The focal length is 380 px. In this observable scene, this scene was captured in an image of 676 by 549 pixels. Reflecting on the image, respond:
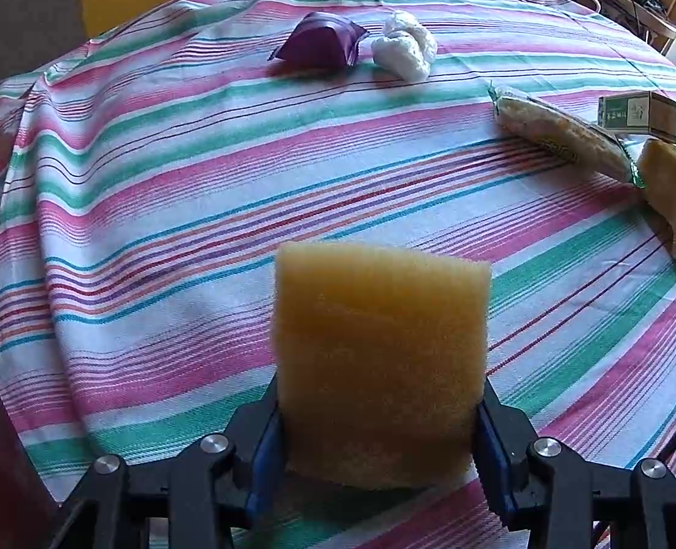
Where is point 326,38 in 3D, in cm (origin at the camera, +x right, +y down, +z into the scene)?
(-1.1, -15.4, 21.2)

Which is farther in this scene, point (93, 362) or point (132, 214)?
point (132, 214)

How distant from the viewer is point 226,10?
259mm

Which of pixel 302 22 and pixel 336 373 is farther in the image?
pixel 302 22

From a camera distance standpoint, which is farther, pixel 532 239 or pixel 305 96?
pixel 305 96

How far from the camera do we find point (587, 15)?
0.451m

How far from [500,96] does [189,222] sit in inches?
7.47

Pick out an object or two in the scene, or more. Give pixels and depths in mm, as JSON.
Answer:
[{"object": "yellow sponge", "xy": [382, 360], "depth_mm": 90}, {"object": "crumpled white wad", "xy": [407, 45], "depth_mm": 210}, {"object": "striped tablecloth", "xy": [167, 225], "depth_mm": 156}, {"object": "wrapped snack bar", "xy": [560, 133], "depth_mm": 185}, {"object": "green box", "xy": [640, 115], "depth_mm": 160}, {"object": "purple packet", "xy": [321, 41], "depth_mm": 213}]

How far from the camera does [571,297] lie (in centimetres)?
14.7

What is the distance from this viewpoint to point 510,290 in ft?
0.486

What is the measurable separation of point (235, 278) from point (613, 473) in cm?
14.0

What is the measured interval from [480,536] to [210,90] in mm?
267

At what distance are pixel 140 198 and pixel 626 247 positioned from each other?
0.259 m

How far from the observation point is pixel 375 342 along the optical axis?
0.090 meters

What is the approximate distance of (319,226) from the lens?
160 millimetres

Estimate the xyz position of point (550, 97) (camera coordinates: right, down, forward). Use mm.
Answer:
(168, -145, 244)

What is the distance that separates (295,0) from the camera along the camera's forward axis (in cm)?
27.3

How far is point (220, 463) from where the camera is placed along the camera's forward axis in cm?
7.3
